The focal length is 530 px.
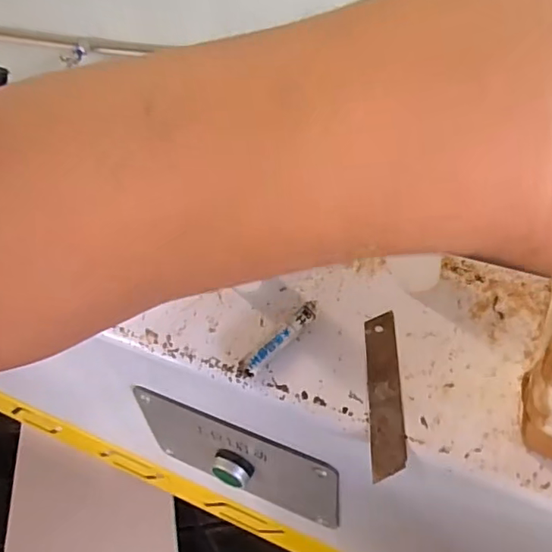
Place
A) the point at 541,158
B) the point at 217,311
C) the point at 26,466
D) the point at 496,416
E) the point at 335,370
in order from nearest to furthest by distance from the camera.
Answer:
the point at 541,158 → the point at 496,416 → the point at 335,370 → the point at 217,311 → the point at 26,466

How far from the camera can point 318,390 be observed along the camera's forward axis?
0.952 ft

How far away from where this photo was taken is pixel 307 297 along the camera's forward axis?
33.7 centimetres

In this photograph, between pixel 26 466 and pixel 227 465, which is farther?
pixel 26 466

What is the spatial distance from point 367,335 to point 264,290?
0.073m

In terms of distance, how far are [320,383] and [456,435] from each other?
74 mm

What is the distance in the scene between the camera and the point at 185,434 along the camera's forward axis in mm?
372

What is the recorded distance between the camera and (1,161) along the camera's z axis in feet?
0.627

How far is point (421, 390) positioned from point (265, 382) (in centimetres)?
8.4

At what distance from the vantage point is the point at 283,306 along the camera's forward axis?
334 mm

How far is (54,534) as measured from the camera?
28.28 inches

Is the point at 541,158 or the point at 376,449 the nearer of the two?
the point at 541,158

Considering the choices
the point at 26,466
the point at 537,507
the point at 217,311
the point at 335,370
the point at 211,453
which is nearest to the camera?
the point at 537,507

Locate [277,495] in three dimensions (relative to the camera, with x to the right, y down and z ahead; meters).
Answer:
(0.001, 0.153, 0.373)

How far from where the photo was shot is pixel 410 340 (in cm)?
30.9

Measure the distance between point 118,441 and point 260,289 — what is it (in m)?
0.257

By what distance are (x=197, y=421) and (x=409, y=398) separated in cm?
14.4

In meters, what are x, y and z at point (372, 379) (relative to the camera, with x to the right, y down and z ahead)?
(0.053, 0.057, 0.293)

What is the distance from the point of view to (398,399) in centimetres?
28.3

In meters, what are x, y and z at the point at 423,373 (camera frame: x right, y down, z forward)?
(0.081, 0.053, 0.293)

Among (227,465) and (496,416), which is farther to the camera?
(227,465)

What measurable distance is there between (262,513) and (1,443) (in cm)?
51.5

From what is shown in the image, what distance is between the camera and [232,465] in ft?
1.177
